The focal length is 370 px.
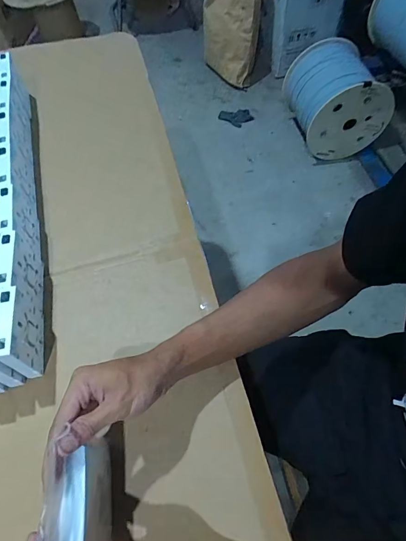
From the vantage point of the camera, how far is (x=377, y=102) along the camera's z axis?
1.410 m

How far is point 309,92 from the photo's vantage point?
4.940 ft

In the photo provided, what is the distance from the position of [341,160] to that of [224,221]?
60.2 cm

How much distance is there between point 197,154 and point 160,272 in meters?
1.195

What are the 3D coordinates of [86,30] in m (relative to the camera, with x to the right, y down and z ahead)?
(-0.699, -1.444, 2.212)

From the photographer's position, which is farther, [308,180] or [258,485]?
[308,180]

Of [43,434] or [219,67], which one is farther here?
[219,67]

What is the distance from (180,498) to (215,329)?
0.178 meters

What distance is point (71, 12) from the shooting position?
2.023m

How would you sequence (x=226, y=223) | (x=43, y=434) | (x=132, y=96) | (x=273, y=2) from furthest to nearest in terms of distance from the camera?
(x=273, y=2) → (x=226, y=223) → (x=132, y=96) → (x=43, y=434)

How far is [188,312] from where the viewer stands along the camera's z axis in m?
0.491

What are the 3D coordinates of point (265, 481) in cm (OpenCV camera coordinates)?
(6.6, 22.4, 39.0)

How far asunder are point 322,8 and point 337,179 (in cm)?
80.4

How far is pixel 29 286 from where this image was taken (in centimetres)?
48.4

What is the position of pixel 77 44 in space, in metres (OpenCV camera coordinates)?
(-0.282, -0.506, 0.824)

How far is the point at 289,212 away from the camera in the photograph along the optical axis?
4.893ft

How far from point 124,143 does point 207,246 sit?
25.68 inches

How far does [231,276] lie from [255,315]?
90.7cm

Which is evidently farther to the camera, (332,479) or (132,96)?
(132,96)

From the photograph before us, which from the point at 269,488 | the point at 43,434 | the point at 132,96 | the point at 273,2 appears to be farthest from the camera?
the point at 273,2

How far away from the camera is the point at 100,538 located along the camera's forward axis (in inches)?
14.36

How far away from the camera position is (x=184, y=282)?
1.695 feet

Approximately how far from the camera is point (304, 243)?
4.675 feet
